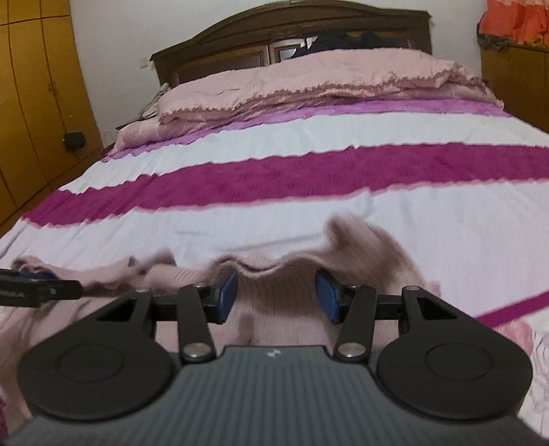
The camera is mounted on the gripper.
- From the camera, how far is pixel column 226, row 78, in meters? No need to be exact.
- Its depth is about 1.19 m.
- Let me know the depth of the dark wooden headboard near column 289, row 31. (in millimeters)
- Somewhere near 1477 mm.
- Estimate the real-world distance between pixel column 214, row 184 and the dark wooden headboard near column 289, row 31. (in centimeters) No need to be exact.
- Estimated: 165 cm.
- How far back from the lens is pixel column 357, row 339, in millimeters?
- Its depth is about 62 mm.
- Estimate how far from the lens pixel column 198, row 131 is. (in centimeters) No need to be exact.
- The camera is 91 cm from pixel column 198, row 131.
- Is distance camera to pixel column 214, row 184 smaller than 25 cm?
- No.
